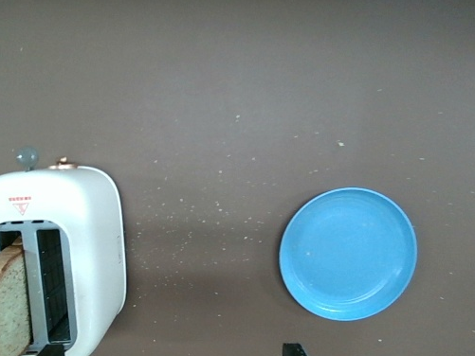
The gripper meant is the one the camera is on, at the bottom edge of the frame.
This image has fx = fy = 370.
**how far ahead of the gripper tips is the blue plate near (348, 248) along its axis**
0.379 meters

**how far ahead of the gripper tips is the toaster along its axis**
0.222 meters

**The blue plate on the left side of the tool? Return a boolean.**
False

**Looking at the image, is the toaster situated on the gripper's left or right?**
Left

